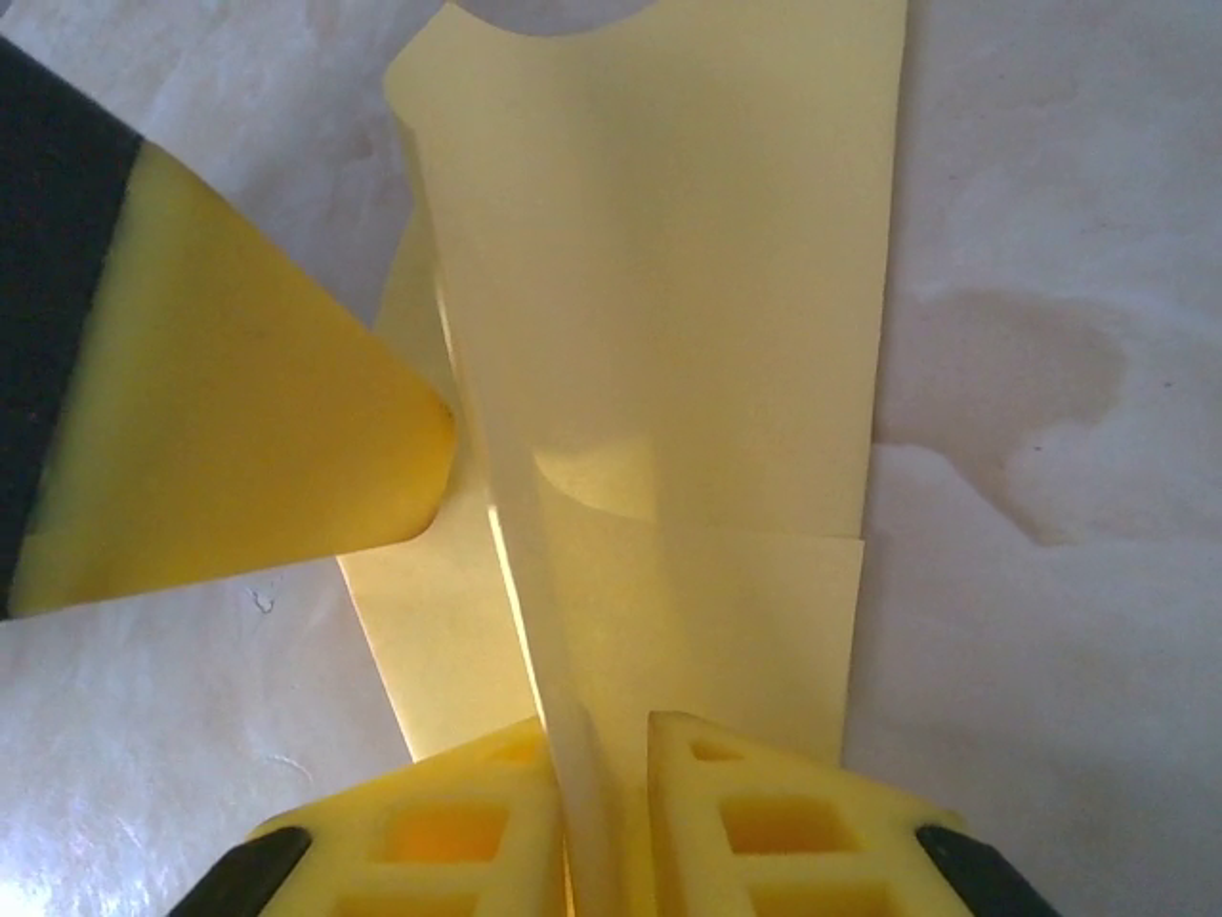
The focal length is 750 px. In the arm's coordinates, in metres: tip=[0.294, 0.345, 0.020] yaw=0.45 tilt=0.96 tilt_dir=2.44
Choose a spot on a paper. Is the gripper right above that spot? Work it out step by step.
Paper: pixel (655, 190)
Where the gripper would land: (634, 751)
Offset right in the picture ≈ 0.007 m
Offset up in the picture ≈ 0.088 m
Picture right, in the arm's axes = (cos(yaw), sin(yaw)) = (cos(0.45), sin(0.45)) = (0.900, 0.435)
Picture up, in the arm's axes = (-sin(yaw), cos(yaw)) = (-0.435, 0.900)
Move = offset right × picture right + offset up × picture up = 0.007 × (0.900, 0.435) + 0.088 × (-0.435, 0.900) = (-0.032, 0.082) m
Goal = tip + move = (0.294, 0.345) + (-0.032, 0.082) = (0.262, 0.427) m
Length of the move = √((-0.032)² + 0.082²) = 0.088 m
Lined up (within 0.02 m)? 0.088 ≥ 0.02, so no
